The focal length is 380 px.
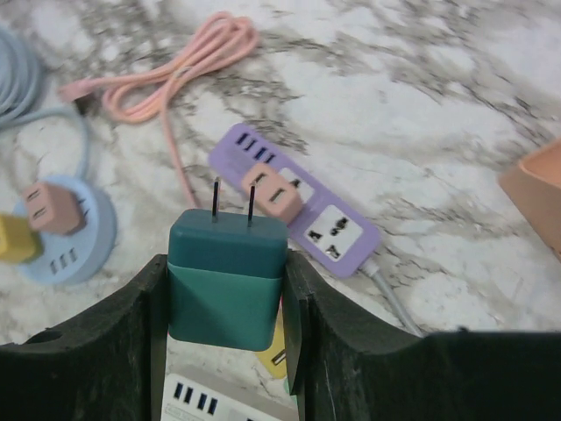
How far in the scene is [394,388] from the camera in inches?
2.00

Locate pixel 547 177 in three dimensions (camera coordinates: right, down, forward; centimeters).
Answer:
(20.1, -2.5, 30.4)

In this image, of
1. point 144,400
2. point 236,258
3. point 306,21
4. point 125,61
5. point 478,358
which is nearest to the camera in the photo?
point 478,358

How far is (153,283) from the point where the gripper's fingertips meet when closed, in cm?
4.6

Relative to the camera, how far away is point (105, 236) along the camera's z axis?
0.351 metres

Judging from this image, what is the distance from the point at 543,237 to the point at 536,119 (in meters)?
0.095

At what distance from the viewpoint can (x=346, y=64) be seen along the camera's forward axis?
359mm

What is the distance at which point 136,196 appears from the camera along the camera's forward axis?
1.223 ft

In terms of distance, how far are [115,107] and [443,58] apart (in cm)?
31.4

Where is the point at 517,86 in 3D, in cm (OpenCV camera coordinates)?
(19.4, -10.2, 32.9)

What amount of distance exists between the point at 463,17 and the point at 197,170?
0.901 ft

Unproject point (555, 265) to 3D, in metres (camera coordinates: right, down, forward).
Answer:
(0.204, 0.041, 0.299)

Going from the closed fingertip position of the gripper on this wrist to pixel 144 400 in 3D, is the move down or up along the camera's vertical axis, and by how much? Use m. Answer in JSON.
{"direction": "down", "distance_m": 0.030}

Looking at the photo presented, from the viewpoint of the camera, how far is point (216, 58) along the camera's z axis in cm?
36.3

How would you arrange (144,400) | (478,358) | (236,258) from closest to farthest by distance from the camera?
(478,358) → (144,400) → (236,258)

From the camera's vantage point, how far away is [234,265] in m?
0.125

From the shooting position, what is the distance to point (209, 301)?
0.422 feet

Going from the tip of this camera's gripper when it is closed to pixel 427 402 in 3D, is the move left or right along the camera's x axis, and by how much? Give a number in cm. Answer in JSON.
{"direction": "right", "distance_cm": 3.6}

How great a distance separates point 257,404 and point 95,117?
1.088ft

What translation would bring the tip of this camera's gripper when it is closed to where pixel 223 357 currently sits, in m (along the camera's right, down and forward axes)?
(-0.030, 0.109, 0.181)

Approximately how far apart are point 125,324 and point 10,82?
436 millimetres

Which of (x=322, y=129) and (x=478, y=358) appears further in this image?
(x=322, y=129)

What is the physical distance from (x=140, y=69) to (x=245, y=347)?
0.361 m

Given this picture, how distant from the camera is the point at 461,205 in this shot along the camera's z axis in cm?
31.9

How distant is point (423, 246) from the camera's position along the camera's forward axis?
31.8 cm

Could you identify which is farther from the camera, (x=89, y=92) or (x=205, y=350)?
(x=89, y=92)

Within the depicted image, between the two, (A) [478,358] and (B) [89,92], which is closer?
(A) [478,358]
